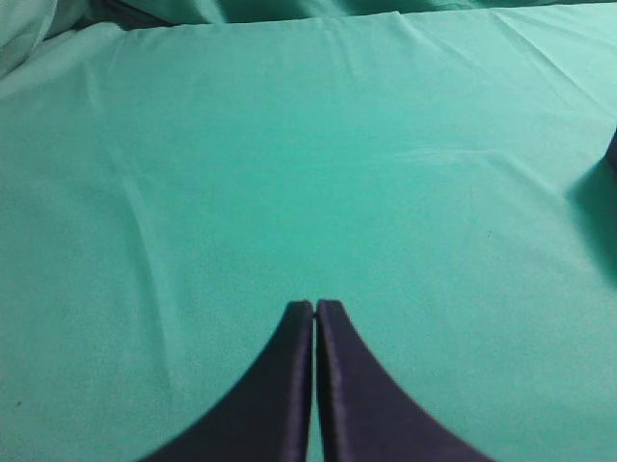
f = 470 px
Q: How far into the scene is pixel (500, 344), counting from the camera (cm)?
A: 26.1 cm
Q: Need to know how much deeper pixel (591, 42) is than pixel (372, 383). I need it in cm.
A: 45.9 cm
Q: Depth of pixel (281, 419) from the viewer (cm)?
A: 6.9 cm
Q: At what distance from the camera does pixel (484, 249) appear (cm)?
A: 31.3 cm
Q: How far does pixel (474, 310) lie from the point of view of this shot (cm)?
A: 27.8 cm
Q: From the camera, how far is pixel (236, 178) (cm)?
A: 38.2 cm
